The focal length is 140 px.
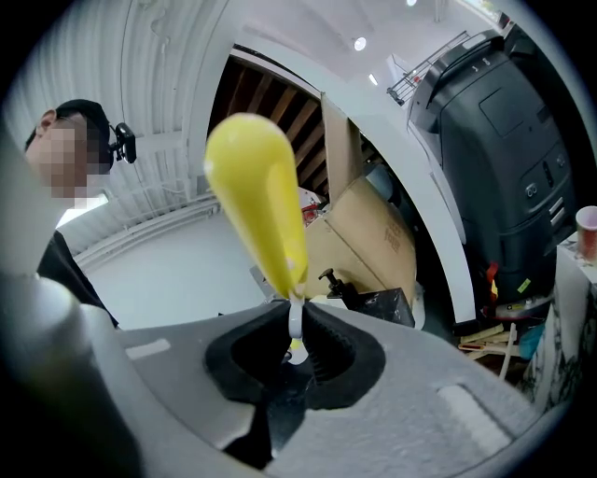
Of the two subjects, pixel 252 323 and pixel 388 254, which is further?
pixel 388 254

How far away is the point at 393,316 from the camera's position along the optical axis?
252 millimetres

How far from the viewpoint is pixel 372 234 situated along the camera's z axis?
38.8 cm

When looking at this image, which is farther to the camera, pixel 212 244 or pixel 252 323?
pixel 212 244

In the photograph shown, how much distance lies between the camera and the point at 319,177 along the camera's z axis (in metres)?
2.264

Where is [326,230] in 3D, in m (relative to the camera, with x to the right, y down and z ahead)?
(0.073, -0.007, 0.364)

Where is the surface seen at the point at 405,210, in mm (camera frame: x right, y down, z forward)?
(917, -191, 1040)

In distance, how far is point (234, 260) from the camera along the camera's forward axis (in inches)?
97.21

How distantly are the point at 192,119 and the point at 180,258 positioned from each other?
2.078 metres

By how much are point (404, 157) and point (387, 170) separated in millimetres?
1059

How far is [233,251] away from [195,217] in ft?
3.203

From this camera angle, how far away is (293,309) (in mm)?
97

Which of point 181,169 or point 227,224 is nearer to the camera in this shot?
point 181,169

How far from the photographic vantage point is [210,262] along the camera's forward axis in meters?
2.209

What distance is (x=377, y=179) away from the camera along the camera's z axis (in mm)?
1072

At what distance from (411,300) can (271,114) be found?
1.948m

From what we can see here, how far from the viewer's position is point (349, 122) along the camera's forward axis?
40.2cm
